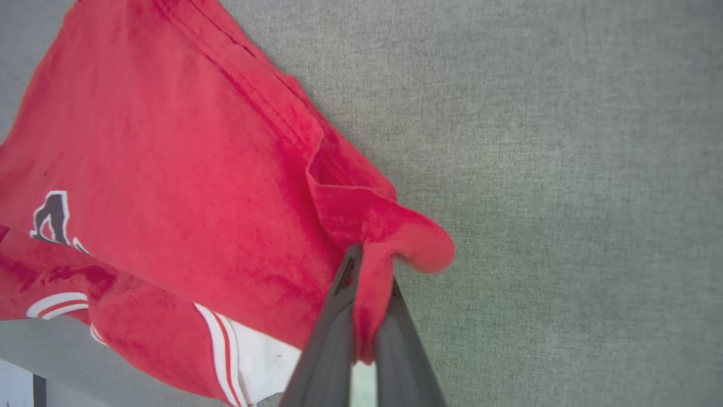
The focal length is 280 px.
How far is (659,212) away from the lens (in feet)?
0.363

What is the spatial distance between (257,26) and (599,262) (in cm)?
20.8

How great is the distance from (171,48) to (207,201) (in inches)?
3.83

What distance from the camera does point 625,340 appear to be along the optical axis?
0.114 m

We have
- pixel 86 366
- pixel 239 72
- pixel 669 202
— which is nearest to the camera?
pixel 669 202

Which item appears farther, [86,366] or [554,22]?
[86,366]

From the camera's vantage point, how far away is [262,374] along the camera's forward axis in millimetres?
145

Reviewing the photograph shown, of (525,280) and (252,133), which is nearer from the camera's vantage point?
(525,280)

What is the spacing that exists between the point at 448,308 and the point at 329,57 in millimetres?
138

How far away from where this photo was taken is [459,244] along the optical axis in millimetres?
128

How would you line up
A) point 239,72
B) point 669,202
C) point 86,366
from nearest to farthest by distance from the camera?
1. point 669,202
2. point 239,72
3. point 86,366

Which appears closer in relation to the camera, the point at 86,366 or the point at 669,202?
the point at 669,202

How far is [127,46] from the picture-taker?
6.73 inches

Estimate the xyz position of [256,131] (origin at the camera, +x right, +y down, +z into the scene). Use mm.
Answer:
(-55, -38, 147)

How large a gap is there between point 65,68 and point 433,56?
0.862 feet

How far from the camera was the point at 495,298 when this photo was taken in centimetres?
12.4

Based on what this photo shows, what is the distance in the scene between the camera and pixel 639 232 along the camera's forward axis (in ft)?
0.367

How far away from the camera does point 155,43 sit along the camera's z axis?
6.57 inches

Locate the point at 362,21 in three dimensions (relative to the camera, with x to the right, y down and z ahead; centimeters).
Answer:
(0.1, -9.4, 14.3)

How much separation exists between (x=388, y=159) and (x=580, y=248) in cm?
9.1

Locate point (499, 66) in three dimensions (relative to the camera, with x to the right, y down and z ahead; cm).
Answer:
(6.3, -6.2, 12.6)

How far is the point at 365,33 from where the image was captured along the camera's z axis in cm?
14.2

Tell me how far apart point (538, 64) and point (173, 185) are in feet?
0.641
